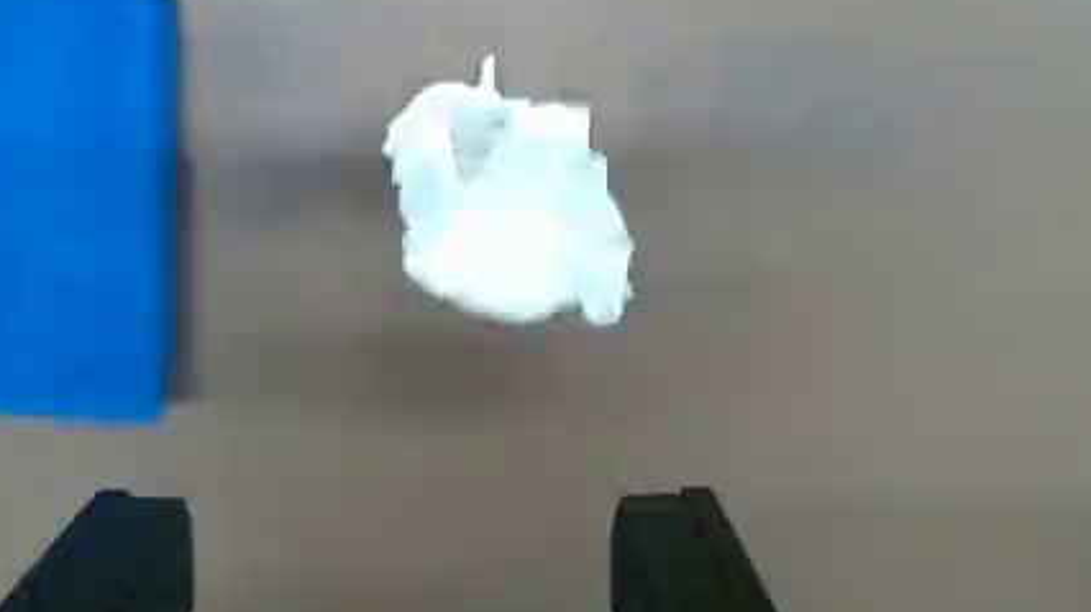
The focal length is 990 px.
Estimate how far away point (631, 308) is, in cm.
40.8
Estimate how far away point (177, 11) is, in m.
0.38
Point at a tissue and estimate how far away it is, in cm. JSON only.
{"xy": [518, 234], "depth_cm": 36.6}
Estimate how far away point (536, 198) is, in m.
0.37
